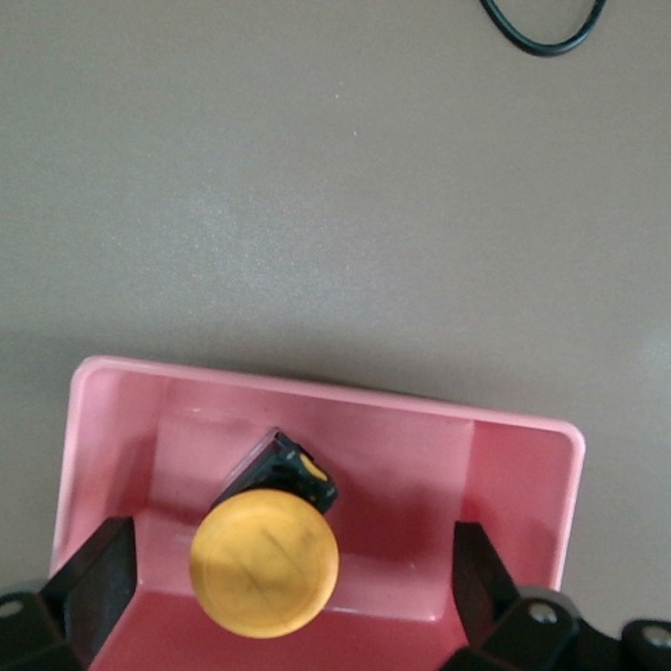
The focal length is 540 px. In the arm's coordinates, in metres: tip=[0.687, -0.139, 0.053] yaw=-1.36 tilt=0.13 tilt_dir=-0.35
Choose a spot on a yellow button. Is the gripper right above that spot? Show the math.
Yellow button: at (264, 548)
Spot straight below the gripper: (299, 534)
Gap right in the picture ≈ -0.009 m
Gap up in the picture ≈ 0.006 m (as if seen from straight overhead; perspective puts the point's pixel below the landing spot)
Picture right, in the arm's axes = (cos(yaw), sin(yaw)) = (cos(-1.36), sin(-1.36)) = (0.209, -0.978)
Picture up, in the arm's axes = (-sin(yaw), cos(yaw)) = (0.978, 0.209)
Move = gap right × picture right + gap up × picture up = -0.009 × (0.209, -0.978) + 0.006 × (0.978, 0.209) = (0.004, 0.010) m
Target = tip + move = (0.687, -0.139) + (0.004, 0.010) = (0.691, -0.129) m
Length of the move = √(0.004² + 0.010²) = 0.011 m
Lined up (within 0.02 m)? 0.011 < 0.02, so yes
